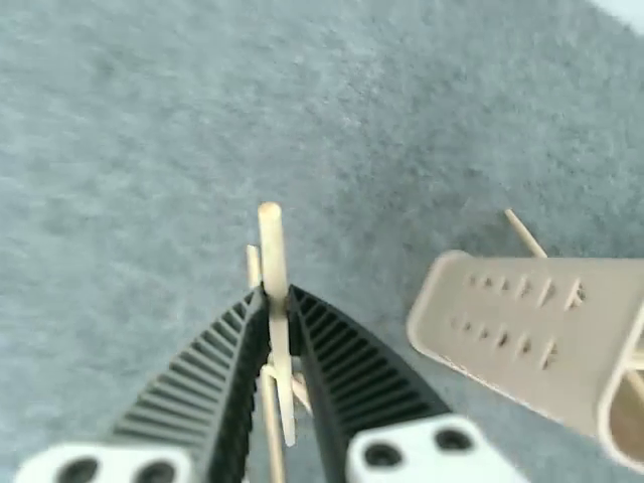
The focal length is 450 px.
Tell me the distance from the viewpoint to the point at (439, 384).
The camera is separated from the point at (439, 384) by 292 mm.

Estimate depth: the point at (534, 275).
The camera is separated from the point at (534, 275) by 214 mm.

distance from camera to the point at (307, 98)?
The point at (307, 98) lies at roughly 283 mm from the camera.

